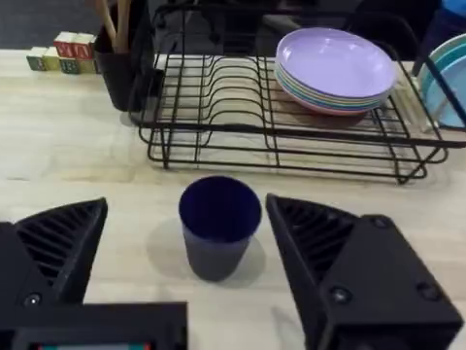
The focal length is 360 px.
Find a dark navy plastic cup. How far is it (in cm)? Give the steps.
Position in the image: (219, 202)
Edge pixels: (191, 267), (234, 180)
Size in pixels = √((234 − 191)² + (267 − 180)²) = 97 px
Actual size ≈ 10.2 cm
Depth = focal length × actual size ÷ size in pixels = 360 × 10.2 ÷ 97 = 37.9 cm
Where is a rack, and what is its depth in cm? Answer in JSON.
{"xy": [213, 101], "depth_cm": 58.2}
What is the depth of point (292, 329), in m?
0.36
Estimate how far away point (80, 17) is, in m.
2.29
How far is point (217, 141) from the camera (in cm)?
52.4
